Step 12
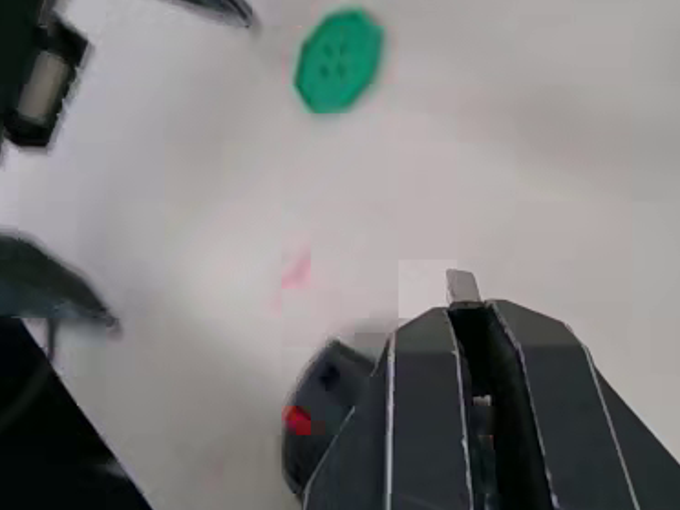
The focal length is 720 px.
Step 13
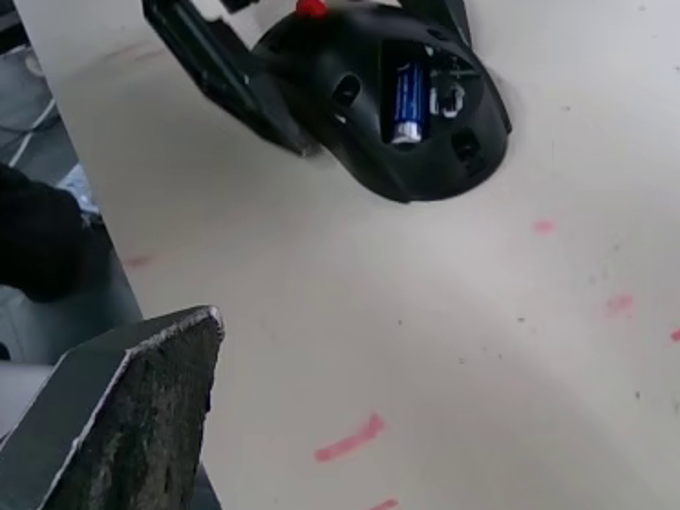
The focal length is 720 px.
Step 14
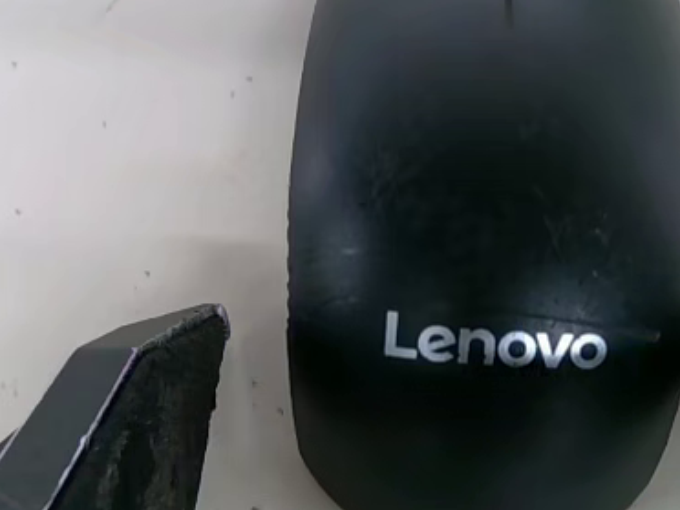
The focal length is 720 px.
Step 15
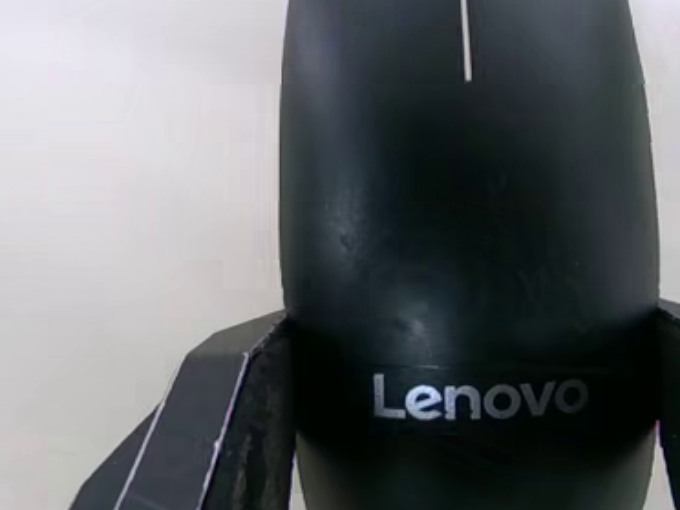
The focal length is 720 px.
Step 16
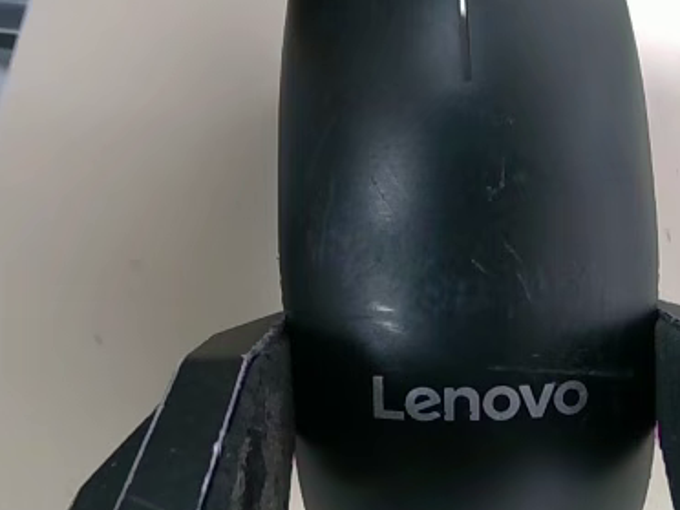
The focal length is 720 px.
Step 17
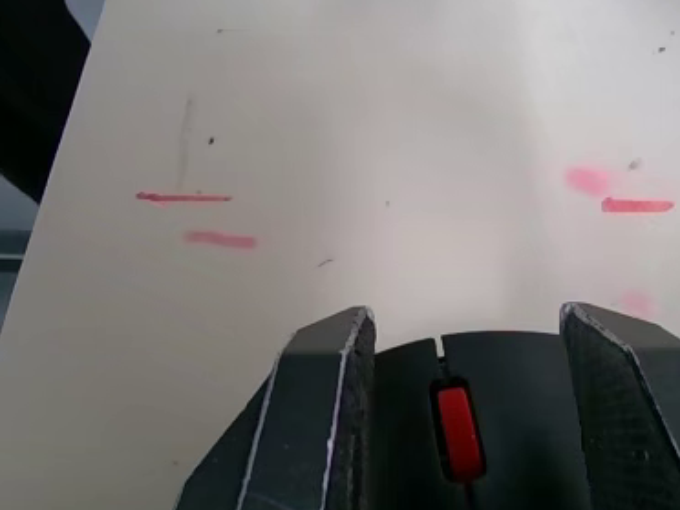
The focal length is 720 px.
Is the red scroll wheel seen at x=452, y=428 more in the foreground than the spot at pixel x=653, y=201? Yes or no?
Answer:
yes
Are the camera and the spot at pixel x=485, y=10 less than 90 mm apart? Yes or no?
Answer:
no
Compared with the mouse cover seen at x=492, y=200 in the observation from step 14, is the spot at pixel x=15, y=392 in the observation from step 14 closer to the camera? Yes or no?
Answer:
no
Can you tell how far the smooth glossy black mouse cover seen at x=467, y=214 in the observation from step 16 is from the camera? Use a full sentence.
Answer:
The distance between the camera and the smooth glossy black mouse cover seen at x=467, y=214 in the observation from step 16 comes out to 87 mm.
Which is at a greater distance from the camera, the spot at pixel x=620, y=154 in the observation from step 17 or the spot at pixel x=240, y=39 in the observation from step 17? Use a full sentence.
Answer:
Given the spot at pixel x=620, y=154 in the observation from step 17 and the spot at pixel x=240, y=39 in the observation from step 17, the farther one from the lens is the spot at pixel x=240, y=39 in the observation from step 17.
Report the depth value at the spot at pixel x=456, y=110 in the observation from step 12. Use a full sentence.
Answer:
The image puts the spot at pixel x=456, y=110 in the observation from step 12 at a depth of 267 mm.
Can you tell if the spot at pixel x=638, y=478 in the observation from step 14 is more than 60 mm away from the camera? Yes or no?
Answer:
yes
